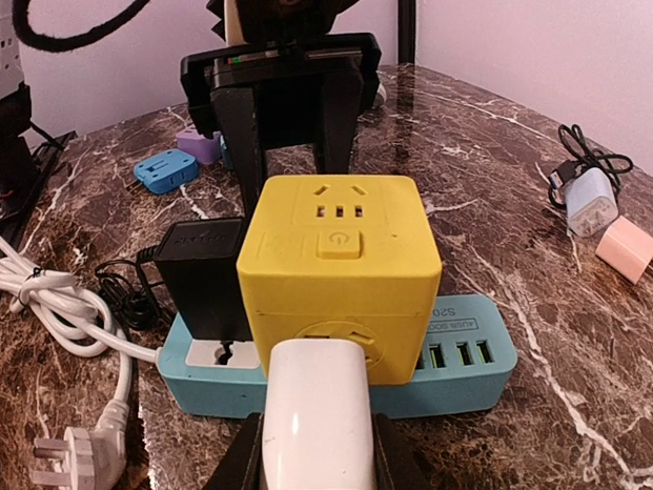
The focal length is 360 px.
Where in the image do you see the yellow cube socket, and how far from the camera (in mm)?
[343,251], 100 mm

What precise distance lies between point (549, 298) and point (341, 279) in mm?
177

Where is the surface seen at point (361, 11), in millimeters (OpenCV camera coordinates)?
(77, -501, 660)

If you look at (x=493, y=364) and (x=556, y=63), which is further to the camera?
(x=556, y=63)

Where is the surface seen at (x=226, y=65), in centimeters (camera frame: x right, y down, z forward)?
(-4.7, -8.5, 15.2)

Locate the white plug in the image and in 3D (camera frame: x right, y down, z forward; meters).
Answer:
[310,414], at (-0.003, 0.039, 0.076)

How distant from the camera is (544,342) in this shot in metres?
0.177

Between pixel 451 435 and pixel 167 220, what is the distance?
0.263m

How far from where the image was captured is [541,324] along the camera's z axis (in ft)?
0.612

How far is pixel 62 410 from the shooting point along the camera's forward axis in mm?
151

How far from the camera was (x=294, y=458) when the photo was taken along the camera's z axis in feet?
0.222

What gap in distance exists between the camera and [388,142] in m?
0.380

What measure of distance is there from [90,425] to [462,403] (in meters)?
0.186

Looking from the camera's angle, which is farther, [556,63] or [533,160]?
[556,63]

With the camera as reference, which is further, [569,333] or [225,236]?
[569,333]

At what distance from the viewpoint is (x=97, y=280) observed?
0.762 feet

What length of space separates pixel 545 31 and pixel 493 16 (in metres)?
0.112

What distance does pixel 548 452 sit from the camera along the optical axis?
0.422ft

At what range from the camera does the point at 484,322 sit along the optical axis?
15.4cm
